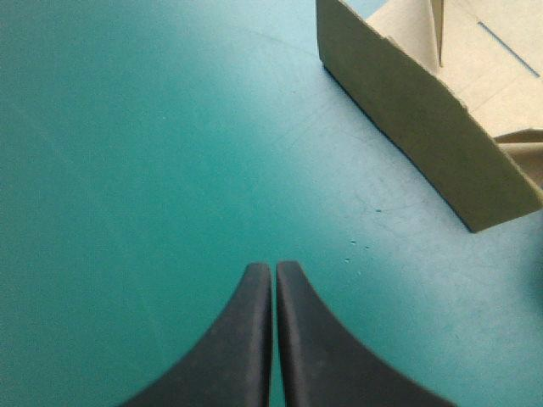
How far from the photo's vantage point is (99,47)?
40.4 cm

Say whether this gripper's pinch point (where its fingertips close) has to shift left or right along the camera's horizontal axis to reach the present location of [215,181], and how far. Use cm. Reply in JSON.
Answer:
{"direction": "left", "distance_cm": 4.6}

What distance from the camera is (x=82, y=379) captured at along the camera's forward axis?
34.8cm

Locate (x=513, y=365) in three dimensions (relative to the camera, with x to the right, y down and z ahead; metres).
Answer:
(0.158, 0.119, 0.273)

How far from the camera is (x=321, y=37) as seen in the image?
305 mm

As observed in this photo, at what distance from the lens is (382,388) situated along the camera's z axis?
61 mm

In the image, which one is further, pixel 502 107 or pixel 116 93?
pixel 116 93

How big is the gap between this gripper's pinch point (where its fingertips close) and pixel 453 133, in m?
0.163

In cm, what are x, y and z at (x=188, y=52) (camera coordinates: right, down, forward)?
(-7.1, -11.7, 37.7)

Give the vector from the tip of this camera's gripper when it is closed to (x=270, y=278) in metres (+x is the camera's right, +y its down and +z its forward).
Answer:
(-0.001, -0.007, -0.013)

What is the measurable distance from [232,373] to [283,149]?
0.910 ft

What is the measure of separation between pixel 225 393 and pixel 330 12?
251mm

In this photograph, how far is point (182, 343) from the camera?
33.2 centimetres

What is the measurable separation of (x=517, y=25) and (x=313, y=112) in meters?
0.157

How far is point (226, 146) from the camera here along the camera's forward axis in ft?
1.153

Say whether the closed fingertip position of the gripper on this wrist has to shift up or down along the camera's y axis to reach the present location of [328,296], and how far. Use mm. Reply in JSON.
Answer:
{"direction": "down", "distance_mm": 52}

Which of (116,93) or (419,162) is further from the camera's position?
(116,93)

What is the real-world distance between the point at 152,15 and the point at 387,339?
342mm

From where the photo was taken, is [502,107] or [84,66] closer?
[502,107]

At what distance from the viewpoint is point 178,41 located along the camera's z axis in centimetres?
38.2

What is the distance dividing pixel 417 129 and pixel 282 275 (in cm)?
19.4

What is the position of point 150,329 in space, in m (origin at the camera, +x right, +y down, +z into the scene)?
(-0.095, 0.119, 0.341)

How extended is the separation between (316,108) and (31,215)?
0.277m

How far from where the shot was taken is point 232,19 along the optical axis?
371 millimetres

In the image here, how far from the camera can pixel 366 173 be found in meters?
0.318
